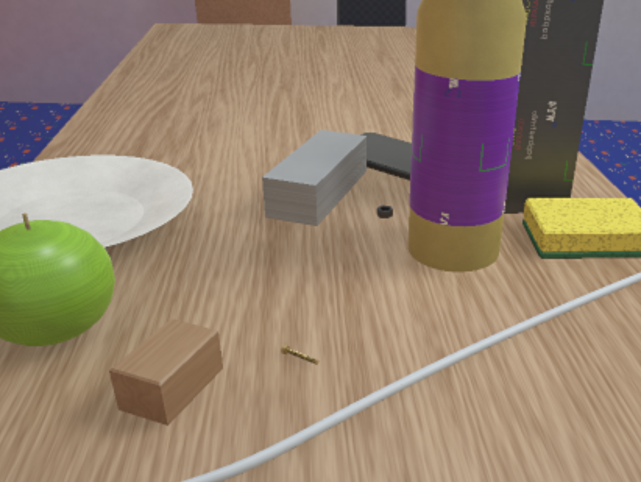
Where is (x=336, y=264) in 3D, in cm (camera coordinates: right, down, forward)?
(1.3, 1.8, 52.0)

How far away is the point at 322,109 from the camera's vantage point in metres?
0.862

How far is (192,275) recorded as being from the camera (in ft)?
1.685

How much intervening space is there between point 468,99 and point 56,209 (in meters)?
0.370

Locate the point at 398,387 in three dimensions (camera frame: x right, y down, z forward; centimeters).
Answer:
(4.6, 8.6, 38.4)

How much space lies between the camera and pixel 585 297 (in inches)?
17.91

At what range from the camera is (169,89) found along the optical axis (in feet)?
3.085

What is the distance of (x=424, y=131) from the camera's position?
0.467 m

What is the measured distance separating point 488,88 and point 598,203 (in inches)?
7.23

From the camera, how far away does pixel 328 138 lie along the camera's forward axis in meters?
0.659

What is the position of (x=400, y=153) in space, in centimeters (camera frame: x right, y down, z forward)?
(8.5, -9.4, 70.3)

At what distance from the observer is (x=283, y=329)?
0.448 m

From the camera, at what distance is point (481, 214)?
1.578ft

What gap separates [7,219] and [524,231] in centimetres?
43.4

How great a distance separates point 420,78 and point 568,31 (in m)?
0.151

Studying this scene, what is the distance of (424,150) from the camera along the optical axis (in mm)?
473
